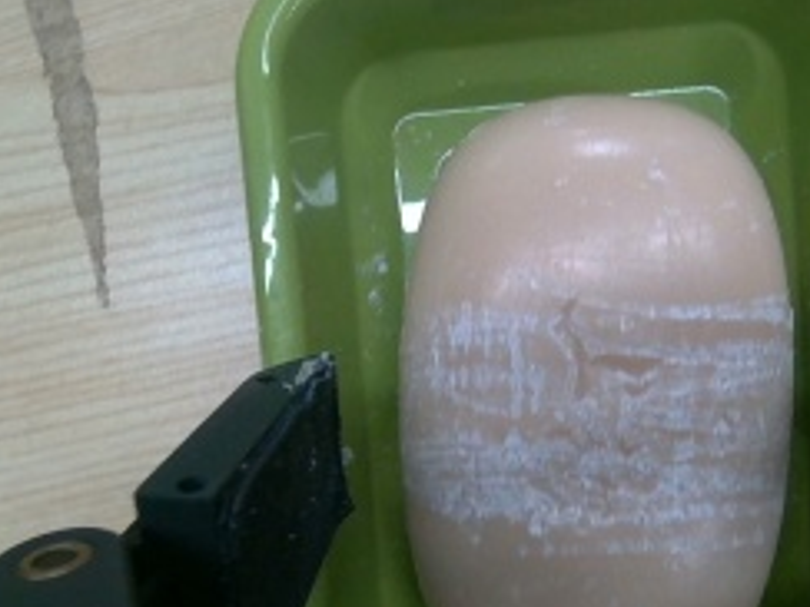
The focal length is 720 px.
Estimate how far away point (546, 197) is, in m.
0.09
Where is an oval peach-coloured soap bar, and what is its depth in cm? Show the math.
Location: (599, 316)
Edge pixels: (403, 399), (788, 399)
Span in the image = 788 - 403 = 385 px
Physical span ≈ 4.7 cm
Distance from the camera = focal length * physical span / span in the image = 720 * 4.7 / 385 = 8.8 cm
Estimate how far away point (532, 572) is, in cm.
8.9
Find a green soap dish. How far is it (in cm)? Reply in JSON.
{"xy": [376, 71], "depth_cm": 12.6}
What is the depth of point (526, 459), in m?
0.09
